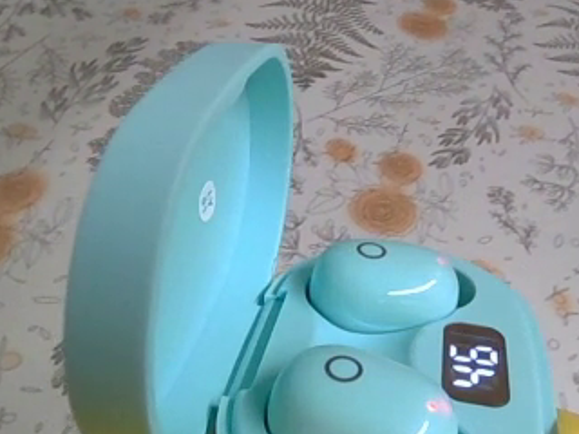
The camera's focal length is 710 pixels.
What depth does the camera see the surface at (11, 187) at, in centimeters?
Its depth is about 40 cm.
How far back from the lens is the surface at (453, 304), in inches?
4 in, roughly.
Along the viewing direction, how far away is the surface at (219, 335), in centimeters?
9 cm from the camera.
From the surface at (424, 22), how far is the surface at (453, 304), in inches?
About 20 in, straight-line.
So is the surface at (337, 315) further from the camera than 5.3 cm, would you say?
Yes.
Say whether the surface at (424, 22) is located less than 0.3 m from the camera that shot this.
No.
